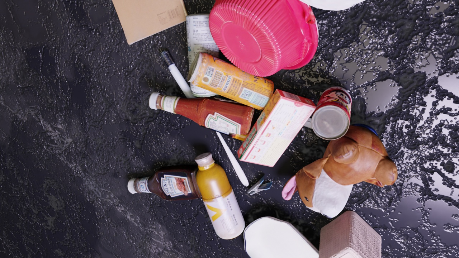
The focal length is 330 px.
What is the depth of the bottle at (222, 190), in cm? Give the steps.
Edge pixels: (201, 154), (234, 238)
Physical size parallel to the image plane ≈ 19.3 cm
Size in pixels = √((234 - 201)² + (238 - 154)²) = 90 px
Depth = focal length × physical size / size in pixels = 330 × 19.3 / 90 = 70.8 cm
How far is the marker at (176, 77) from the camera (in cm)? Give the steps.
Edge pixels: (162, 51), (191, 98)
Physical size parallel to the image plane ≈ 11.3 cm
Size in pixels = √((191 - 162)² + (98 - 51)²) = 55 px
Depth = focal length × physical size / size in pixels = 330 × 11.3 / 55 = 67.8 cm
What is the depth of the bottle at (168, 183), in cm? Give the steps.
Edge pixels: (127, 186), (196, 181)
Physical size parallel to the image plane ≈ 16.0 cm
Size in pixels = √((196 - 127)² + (186 - 181)²) = 69 px
Depth = focal length × physical size / size in pixels = 330 × 16.0 / 69 = 76.5 cm
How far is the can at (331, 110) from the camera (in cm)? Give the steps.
Edge pixels: (331, 87), (331, 140)
Physical size parallel to the image plane ≈ 8.5 cm
Size in pixels = 140 - 87 = 53 px
Depth = focal length × physical size / size in pixels = 330 × 8.5 / 53 = 52.9 cm
